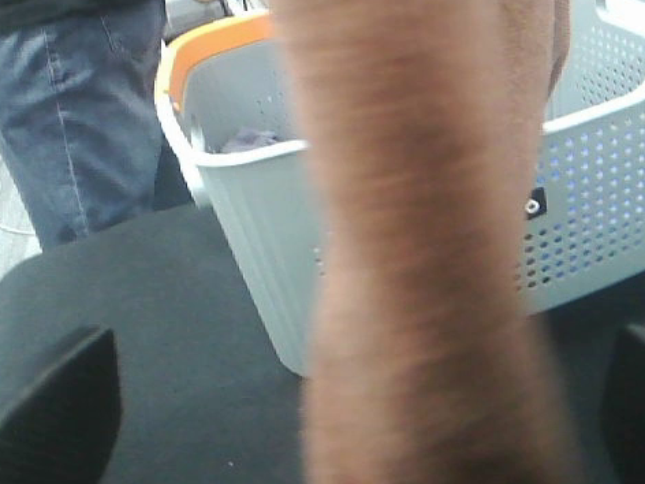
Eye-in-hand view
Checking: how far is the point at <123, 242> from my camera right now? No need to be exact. The camera is 57 cm from the point at <123, 242>.
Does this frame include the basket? yes
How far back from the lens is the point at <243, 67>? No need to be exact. Maybe 54 cm.
